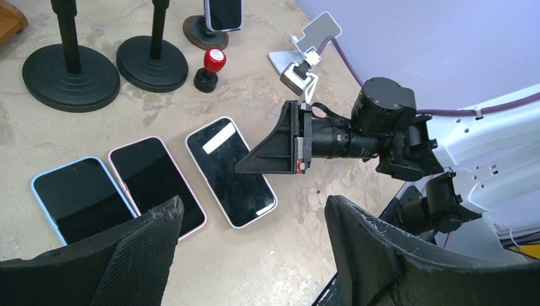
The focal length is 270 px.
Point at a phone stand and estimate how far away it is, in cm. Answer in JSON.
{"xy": [70, 74], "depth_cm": 37.2}
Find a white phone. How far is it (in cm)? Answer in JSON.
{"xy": [216, 145], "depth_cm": 44.1}
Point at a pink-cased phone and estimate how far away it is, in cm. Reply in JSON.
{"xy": [113, 167], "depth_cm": 35.3}
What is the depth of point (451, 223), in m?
0.458
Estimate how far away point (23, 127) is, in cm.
33.6
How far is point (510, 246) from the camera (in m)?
0.695
